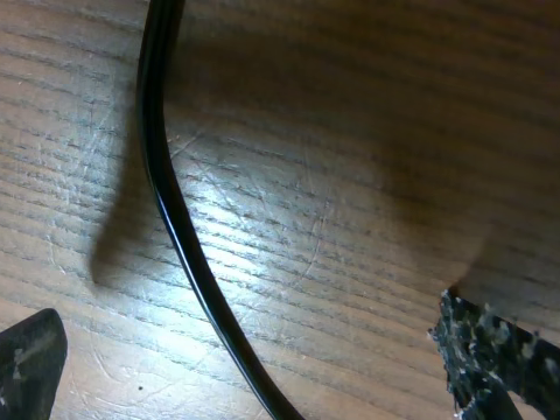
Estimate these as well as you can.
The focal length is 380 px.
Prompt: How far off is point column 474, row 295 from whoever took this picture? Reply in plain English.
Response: Looking through the camera, point column 474, row 295 is about 10cm away.

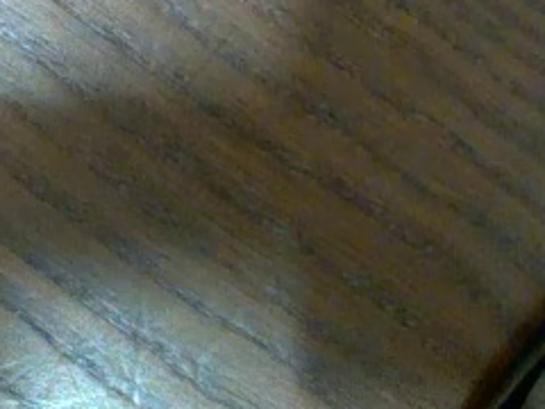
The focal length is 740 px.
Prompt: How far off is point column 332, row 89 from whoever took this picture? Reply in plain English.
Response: Looking through the camera, point column 332, row 89 is about 8cm away.

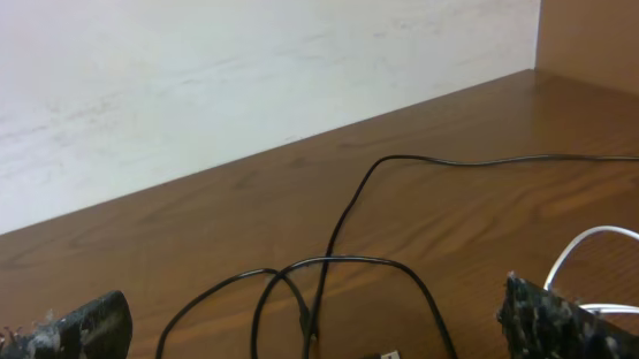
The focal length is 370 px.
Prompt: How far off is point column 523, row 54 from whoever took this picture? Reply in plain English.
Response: Looking through the camera, point column 523, row 54 is about 67cm away.

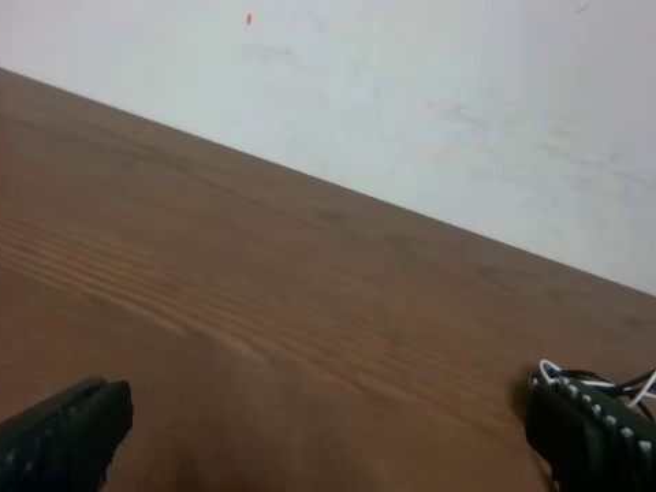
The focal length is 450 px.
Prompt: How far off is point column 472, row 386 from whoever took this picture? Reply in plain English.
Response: Looking through the camera, point column 472, row 386 is about 36cm away.

